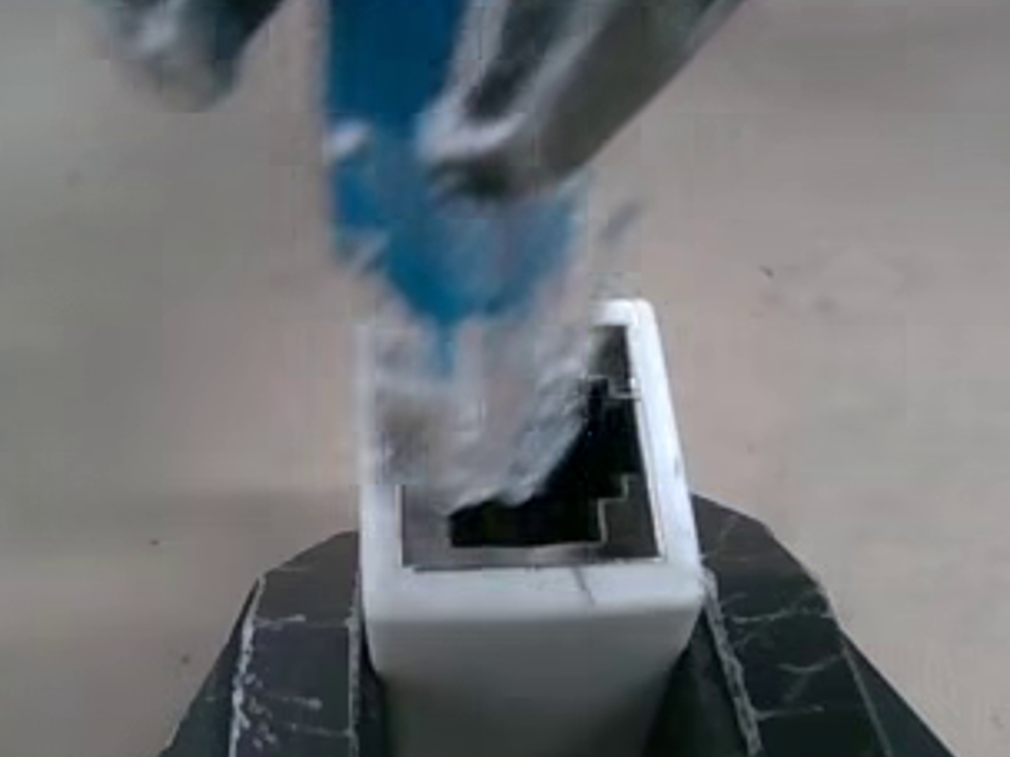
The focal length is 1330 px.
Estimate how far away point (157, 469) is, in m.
0.104
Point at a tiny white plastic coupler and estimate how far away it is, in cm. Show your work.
Location: (523, 595)
Opposite edges: (363, 605), (700, 545)
Size in the image = sqrt((700 - 363)^2 + (605 - 545)^2) = 342 px
True size ≈ 1.8 cm
Depth = focal length * true size / size in the image = 1330 * 1.8 / 342 = 7.0 cm
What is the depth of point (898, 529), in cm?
9.7
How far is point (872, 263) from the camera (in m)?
0.111
